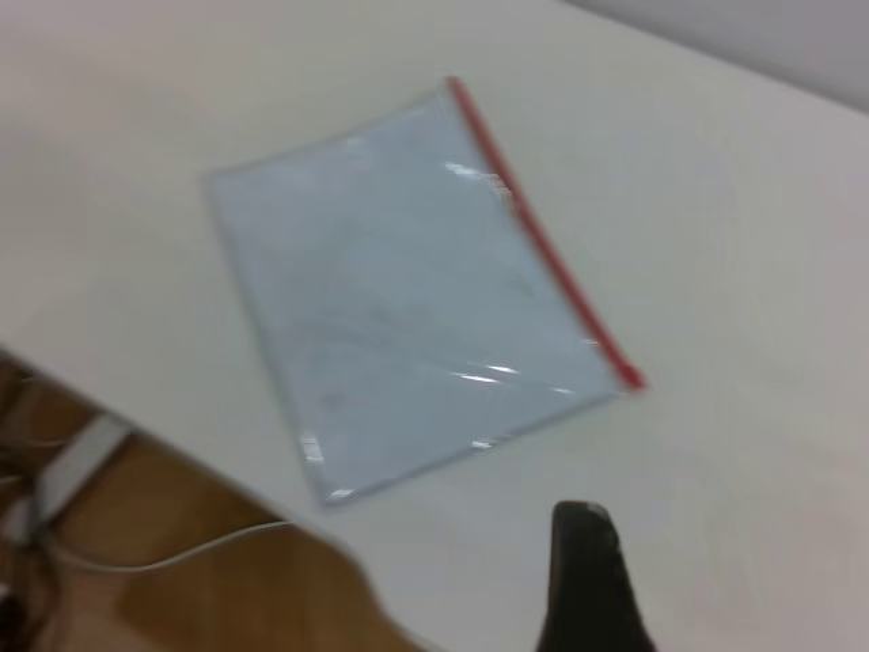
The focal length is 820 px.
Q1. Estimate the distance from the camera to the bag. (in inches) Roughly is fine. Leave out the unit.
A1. 24

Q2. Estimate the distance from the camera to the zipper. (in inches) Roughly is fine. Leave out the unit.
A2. 25

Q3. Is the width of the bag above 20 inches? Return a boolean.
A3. False

